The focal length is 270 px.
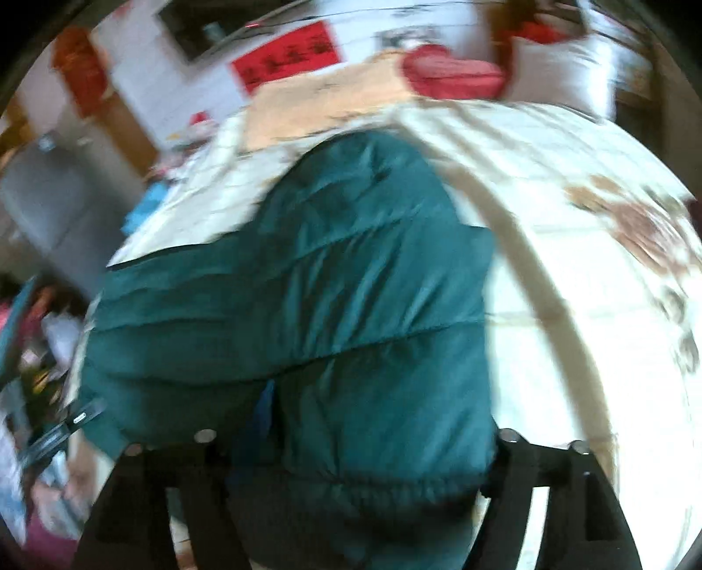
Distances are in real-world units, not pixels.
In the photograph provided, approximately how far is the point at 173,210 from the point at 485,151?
32.19 inches

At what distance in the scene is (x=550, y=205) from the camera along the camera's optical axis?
0.666ft

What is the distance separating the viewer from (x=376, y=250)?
0.109 m

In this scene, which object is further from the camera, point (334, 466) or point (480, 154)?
point (480, 154)

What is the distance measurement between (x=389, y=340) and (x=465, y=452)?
0.049 m

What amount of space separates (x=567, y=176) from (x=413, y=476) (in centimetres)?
35.2

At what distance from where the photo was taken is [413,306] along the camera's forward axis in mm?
99

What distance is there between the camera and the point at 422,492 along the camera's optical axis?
0.072 m

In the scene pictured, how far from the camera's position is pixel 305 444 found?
0.088 metres

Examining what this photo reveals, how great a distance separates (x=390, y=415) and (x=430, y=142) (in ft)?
1.209

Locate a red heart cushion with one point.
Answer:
[452, 76]

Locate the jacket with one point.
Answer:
(329, 316)

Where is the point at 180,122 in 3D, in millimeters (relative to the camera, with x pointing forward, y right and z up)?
(930, -894, 974)

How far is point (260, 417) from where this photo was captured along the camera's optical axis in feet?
0.290

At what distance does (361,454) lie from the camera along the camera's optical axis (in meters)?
0.080

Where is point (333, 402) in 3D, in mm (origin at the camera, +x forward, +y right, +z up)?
(92, -7, -32)

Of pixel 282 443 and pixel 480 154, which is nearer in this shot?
pixel 282 443

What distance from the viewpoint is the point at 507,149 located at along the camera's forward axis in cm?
27.6

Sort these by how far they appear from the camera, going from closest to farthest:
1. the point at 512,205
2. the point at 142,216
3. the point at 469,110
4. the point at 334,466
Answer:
the point at 334,466
the point at 512,205
the point at 469,110
the point at 142,216
